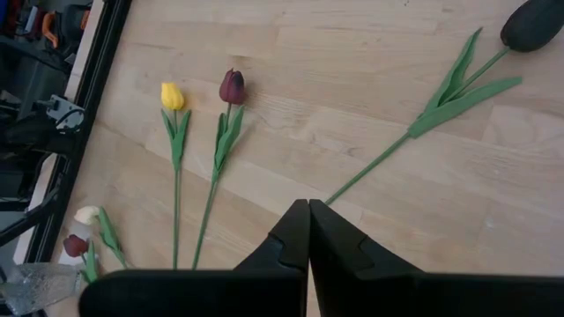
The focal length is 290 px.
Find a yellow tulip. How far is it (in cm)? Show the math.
Location: (171, 93)
Edges: (172, 83), (172, 109)
Size in the image = 109 - 83 = 26 px
Physical size ≈ 4.2 cm
Distance = focal length * physical size / size in the image = 290 * 4.2 / 26 = 46.8 cm
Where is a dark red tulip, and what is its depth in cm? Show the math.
Location: (232, 89)
Edges: (229, 103), (239, 72)
Size in the image = sqrt((239 - 229)^2 + (103 - 72)^2) = 33 px
Physical size ≈ 4.3 cm
Distance = focal length * physical size / size in the image = 290 * 4.3 / 33 = 37.8 cm
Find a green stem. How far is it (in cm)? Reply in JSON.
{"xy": [404, 137], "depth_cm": 28.8}
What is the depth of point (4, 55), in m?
2.484
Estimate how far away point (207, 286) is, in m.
0.035
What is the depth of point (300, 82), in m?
0.360
